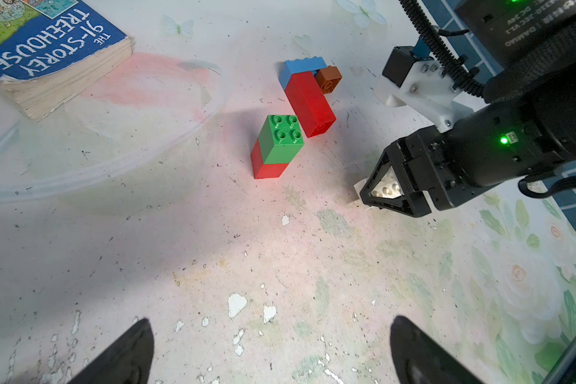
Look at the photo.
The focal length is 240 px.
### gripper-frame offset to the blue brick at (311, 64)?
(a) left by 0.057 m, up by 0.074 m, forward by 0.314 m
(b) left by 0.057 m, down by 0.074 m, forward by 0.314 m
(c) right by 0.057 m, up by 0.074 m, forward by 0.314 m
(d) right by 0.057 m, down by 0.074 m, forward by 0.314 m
(c) right by 0.057 m, up by 0.074 m, forward by 0.314 m

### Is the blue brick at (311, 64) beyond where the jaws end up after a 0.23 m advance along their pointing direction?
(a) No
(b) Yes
(b) Yes

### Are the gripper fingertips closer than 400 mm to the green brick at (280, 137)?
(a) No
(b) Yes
(b) Yes

